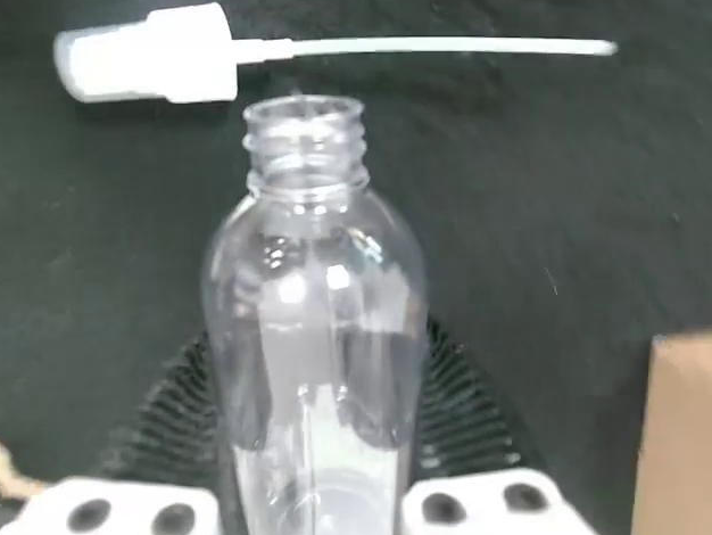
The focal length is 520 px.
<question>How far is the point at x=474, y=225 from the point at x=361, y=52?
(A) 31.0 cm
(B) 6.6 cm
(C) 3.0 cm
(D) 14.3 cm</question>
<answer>B</answer>
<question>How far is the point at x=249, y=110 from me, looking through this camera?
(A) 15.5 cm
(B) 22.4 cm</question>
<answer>A</answer>
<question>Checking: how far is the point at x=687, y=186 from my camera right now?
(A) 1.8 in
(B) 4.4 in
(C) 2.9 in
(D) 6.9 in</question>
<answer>D</answer>
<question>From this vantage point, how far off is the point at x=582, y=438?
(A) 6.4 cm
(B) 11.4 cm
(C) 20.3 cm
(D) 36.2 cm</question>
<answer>C</answer>
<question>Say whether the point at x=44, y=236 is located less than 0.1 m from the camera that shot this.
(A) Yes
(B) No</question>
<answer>B</answer>
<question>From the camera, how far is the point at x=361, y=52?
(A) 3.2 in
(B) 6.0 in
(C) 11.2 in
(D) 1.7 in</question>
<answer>B</answer>
